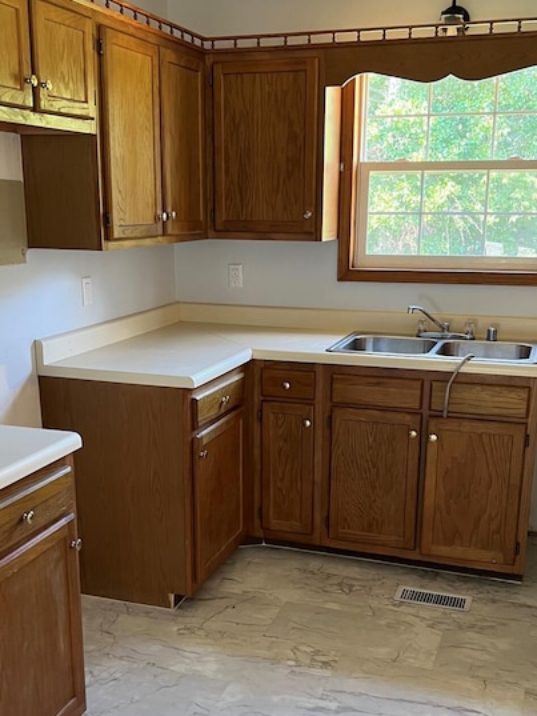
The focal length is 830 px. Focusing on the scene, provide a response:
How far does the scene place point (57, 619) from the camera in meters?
2.17

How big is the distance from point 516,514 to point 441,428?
0.44 meters

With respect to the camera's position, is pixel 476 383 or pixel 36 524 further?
pixel 476 383

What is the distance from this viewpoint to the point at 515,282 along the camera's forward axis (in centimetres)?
363

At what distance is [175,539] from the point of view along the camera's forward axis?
3005 millimetres

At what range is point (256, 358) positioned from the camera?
3.46 m

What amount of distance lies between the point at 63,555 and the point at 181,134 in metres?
1.99

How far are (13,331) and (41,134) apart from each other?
2.21 ft

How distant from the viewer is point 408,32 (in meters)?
3.67

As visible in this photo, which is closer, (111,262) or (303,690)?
(303,690)

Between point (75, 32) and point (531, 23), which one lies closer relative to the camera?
point (75, 32)

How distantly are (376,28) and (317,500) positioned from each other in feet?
6.65

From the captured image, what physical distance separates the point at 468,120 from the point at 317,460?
5.33 feet

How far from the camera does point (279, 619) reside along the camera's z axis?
119 inches

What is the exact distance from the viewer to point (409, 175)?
3.85 m

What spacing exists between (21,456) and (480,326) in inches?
92.3

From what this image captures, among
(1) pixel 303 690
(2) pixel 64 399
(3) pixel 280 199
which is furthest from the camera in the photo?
(3) pixel 280 199

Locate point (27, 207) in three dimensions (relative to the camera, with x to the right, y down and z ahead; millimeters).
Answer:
(-848, -525, 2969)

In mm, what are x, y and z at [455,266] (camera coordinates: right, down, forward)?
(839, -409, 3783)

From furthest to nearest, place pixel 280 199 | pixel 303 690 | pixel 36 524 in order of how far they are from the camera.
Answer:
pixel 280 199, pixel 303 690, pixel 36 524

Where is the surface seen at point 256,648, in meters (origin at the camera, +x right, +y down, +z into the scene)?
(-0.04, 1.01, 2.81)

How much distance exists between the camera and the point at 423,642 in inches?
113

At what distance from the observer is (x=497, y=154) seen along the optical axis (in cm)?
369
